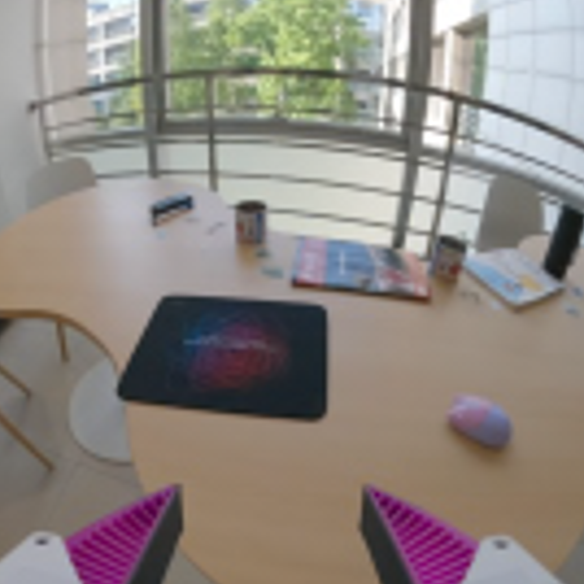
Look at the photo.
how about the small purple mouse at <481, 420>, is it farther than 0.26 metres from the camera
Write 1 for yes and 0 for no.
1
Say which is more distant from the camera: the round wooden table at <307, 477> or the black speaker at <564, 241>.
The black speaker.
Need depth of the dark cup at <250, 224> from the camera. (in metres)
0.836 metres.
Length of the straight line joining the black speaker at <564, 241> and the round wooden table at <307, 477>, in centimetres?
92.9 centimetres.
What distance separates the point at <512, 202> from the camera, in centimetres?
151.8 centimetres.
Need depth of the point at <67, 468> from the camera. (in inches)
42.5 inches.
